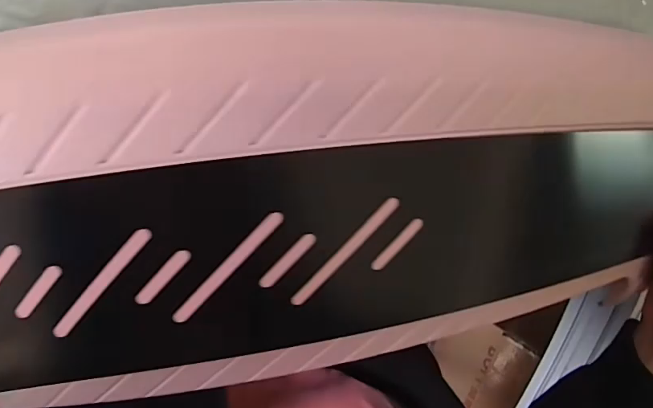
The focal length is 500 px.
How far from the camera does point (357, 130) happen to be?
14.1 cm

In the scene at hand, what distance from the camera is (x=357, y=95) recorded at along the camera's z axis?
0.136 m

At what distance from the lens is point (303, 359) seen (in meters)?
0.191

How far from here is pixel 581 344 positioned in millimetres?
476

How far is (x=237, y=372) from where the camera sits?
0.181m

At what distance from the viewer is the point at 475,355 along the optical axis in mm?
1095

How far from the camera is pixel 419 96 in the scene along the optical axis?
14.4 centimetres
